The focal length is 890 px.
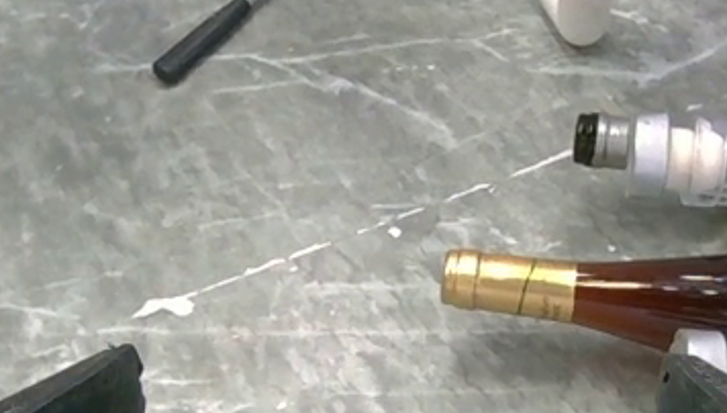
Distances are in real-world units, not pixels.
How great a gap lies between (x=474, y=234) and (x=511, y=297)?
95mm

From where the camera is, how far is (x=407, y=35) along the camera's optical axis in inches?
23.52

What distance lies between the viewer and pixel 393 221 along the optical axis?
1.683 ft

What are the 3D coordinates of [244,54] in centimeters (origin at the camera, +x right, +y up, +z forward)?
(-7.8, 10.0, 60.5)

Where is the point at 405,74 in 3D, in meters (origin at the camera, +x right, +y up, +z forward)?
(0.028, 0.084, 0.578)

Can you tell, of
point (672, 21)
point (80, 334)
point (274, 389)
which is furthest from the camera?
point (672, 21)

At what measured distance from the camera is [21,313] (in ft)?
1.666

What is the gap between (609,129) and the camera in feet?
1.498

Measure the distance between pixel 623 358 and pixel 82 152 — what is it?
353 mm

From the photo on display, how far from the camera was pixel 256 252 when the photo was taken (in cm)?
51.2

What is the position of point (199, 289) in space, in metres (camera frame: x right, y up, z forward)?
(-0.091, -0.047, 0.502)

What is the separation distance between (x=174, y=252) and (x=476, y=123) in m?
0.196

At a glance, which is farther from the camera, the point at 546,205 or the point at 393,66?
the point at 393,66

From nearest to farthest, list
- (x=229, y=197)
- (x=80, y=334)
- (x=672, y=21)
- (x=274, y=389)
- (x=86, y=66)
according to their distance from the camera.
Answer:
(x=274, y=389)
(x=80, y=334)
(x=229, y=197)
(x=672, y=21)
(x=86, y=66)

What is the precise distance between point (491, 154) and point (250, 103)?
16.0 centimetres

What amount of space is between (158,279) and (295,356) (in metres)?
0.097

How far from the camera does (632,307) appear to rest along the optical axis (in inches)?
15.63

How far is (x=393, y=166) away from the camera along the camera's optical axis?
536 mm

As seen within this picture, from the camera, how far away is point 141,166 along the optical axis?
1.834ft

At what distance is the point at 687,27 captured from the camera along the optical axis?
1.883ft

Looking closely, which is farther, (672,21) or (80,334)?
(672,21)

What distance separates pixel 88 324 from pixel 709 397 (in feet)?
1.414

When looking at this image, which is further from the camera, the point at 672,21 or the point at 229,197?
the point at 672,21
